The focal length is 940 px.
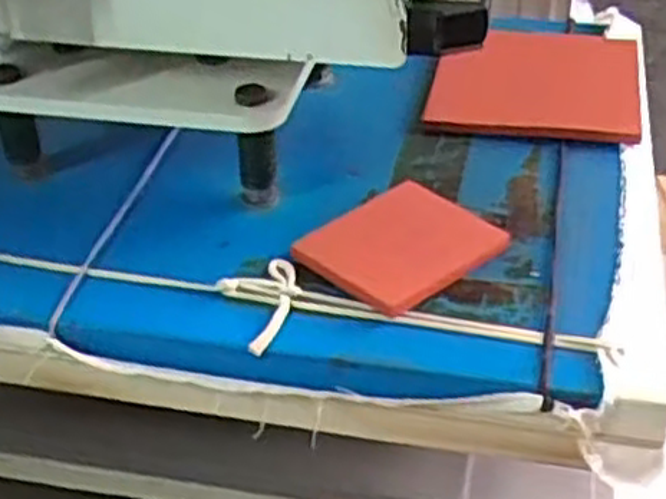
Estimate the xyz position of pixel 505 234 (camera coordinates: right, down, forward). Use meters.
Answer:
(0.094, -0.008, 0.515)

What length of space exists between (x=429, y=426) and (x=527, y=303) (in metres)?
0.080

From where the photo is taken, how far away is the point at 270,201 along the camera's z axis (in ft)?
1.834

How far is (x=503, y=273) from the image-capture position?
1.642 ft

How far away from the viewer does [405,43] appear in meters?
0.478

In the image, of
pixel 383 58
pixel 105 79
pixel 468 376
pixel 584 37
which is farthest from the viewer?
pixel 584 37

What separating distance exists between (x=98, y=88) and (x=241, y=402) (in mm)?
199

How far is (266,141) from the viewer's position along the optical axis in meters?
0.525

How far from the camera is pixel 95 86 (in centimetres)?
53.4

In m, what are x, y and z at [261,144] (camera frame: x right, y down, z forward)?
(-0.040, -0.059, 0.526)

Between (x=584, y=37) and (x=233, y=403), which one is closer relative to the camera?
(x=233, y=403)

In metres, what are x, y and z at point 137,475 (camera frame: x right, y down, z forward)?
(-0.118, 0.136, 0.569)

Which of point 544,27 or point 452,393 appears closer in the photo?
point 452,393

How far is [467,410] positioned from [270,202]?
18.4 centimetres

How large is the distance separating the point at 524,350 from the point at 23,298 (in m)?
0.258

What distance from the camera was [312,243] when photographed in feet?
1.656

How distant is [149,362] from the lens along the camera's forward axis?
1.555ft

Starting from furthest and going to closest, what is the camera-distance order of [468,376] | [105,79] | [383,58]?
[105,79]
[383,58]
[468,376]

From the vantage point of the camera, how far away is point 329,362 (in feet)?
1.488

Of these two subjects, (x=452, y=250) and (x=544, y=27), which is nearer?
(x=452, y=250)

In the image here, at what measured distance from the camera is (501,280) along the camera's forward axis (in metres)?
0.495

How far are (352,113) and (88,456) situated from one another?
0.274 metres

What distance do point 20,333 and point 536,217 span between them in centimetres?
28.7
